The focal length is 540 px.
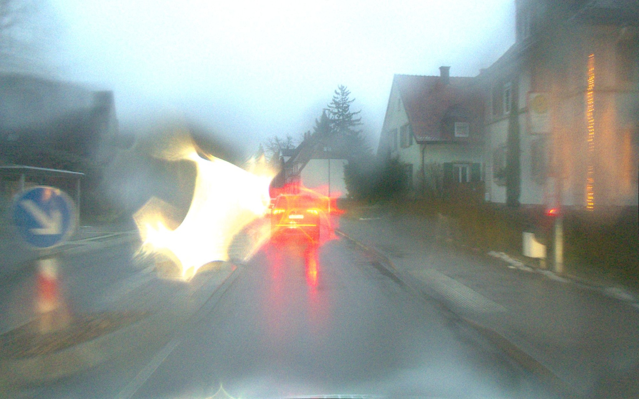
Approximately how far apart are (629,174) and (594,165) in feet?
3.80

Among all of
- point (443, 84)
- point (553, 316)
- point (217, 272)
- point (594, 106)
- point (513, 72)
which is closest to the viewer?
point (553, 316)

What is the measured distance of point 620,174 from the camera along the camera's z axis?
17164mm

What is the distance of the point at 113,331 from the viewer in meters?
5.67

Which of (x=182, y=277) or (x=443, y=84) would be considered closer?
(x=182, y=277)

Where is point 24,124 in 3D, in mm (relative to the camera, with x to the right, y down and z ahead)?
(-13017, -2956, 23332)

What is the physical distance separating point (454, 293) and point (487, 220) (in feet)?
17.7

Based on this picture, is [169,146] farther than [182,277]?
Yes

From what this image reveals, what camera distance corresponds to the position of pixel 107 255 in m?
5.48

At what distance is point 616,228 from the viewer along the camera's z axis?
8.05 m

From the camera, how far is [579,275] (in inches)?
366

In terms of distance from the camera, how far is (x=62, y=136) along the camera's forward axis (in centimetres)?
3746

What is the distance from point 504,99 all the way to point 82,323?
856 inches

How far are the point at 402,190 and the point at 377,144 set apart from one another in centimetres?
744

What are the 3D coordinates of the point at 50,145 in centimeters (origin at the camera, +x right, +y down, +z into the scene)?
(-1881, -329, 3680)

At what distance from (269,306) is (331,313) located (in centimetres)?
98

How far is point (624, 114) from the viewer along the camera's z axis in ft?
56.5

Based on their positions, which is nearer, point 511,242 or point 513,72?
point 511,242

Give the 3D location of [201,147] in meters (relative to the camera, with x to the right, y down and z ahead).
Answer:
(-2.70, -1.03, 11.76)

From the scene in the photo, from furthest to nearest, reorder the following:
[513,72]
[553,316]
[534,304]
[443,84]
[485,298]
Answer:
1. [443,84]
2. [513,72]
3. [485,298]
4. [534,304]
5. [553,316]

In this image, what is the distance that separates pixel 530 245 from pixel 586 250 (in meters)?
1.63

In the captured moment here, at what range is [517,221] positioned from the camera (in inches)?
464

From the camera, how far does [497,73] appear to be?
77.1ft
